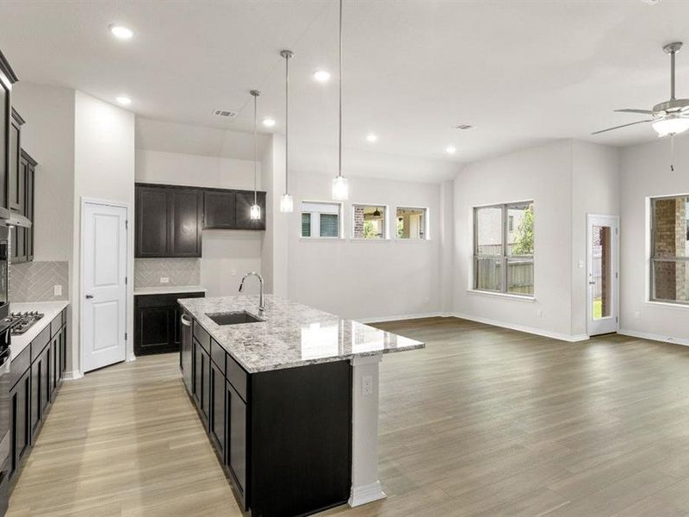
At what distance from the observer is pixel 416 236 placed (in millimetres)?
9363

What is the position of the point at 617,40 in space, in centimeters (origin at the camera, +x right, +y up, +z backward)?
(241, 193, -373)

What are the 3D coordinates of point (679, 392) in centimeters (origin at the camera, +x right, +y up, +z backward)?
(356, -143, -450)

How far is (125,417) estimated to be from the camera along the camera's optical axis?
3702 mm

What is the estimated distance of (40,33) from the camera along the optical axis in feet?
11.5

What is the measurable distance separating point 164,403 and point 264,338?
6.69ft

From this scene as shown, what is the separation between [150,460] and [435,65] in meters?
4.31

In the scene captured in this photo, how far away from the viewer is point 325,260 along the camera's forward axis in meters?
8.07

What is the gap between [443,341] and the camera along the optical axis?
6891mm

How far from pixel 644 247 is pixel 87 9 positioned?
8.42 meters

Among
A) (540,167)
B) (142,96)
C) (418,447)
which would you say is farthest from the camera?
(540,167)

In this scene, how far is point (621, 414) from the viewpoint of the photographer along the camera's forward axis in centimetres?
389

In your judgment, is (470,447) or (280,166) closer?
(470,447)

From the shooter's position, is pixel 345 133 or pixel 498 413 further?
pixel 345 133

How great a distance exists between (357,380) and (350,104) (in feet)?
13.0

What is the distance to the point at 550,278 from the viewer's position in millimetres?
7318

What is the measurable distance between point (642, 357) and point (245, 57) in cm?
649

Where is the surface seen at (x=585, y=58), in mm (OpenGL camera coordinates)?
(2329, 1941, -4075)

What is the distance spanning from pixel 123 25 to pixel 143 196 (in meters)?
3.12

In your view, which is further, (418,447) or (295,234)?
(295,234)

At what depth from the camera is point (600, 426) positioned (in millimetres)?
3616

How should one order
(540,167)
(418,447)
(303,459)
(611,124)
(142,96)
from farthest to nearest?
(540,167)
(611,124)
(142,96)
(418,447)
(303,459)

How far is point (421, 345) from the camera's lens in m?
2.56
